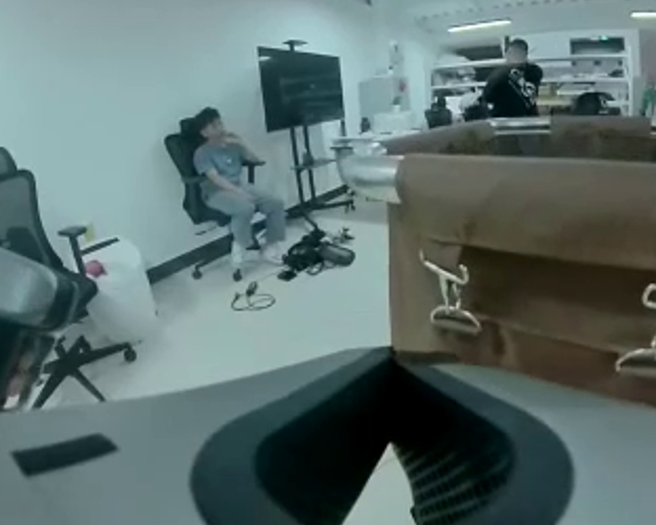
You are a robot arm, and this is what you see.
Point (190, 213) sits 2.70 m from the camera.
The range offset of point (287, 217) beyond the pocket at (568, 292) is 3.55 m.
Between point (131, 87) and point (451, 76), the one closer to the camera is point (131, 87).
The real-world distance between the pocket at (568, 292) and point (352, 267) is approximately 2.48 m.
